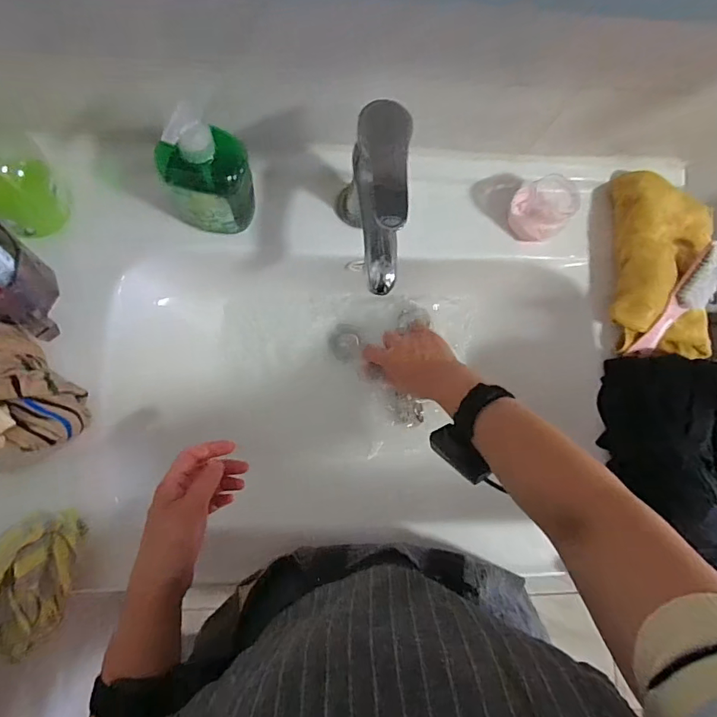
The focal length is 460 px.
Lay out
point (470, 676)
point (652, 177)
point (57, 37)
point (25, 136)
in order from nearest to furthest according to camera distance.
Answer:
point (470, 676) → point (57, 37) → point (25, 136) → point (652, 177)

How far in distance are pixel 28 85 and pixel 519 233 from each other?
0.52 m

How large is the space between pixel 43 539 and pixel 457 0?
61.8 centimetres

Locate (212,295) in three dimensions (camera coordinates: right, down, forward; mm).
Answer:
(-188, -81, 574)

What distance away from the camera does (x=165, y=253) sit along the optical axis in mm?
533

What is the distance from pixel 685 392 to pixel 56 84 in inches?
27.12

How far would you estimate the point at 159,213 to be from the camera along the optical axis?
524 mm

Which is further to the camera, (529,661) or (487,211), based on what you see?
(487,211)

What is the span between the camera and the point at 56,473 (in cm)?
44.9

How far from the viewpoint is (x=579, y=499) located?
1.135 feet

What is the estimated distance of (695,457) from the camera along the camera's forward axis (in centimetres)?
47.8

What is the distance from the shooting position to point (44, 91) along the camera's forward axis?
42.5 cm

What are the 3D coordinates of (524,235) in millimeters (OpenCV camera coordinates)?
(186, -141, 540)

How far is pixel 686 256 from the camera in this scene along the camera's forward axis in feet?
1.82

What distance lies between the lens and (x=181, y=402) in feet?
1.83

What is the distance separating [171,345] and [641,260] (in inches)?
21.66

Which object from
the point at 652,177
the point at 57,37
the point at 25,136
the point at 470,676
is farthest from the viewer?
the point at 652,177

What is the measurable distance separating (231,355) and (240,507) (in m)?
0.20

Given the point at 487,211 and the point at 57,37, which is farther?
the point at 487,211

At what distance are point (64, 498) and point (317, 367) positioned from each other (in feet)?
1.09

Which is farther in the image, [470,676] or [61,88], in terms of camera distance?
[61,88]

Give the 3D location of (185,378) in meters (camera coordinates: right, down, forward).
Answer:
(-0.218, 0.024, 0.561)

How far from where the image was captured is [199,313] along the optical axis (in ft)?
1.86
